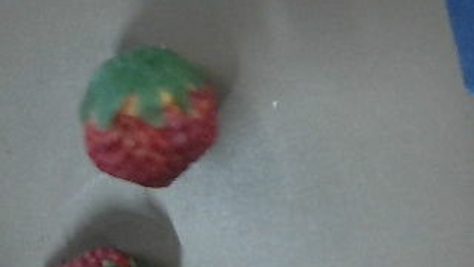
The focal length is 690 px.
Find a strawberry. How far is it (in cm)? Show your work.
Position in the image: (148, 106)
Endpoints: (94, 161), (196, 70)
Size in the image = sqrt((196 - 94)**2 + (161 - 70)**2) = 137 px
Actual size ~ 3.3 cm
Distance = focal length * actual size / size in the image = 690 * 3.3 / 137 = 16.6 cm
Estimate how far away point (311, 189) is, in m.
0.182
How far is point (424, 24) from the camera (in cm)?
17.0
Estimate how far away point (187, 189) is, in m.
0.184
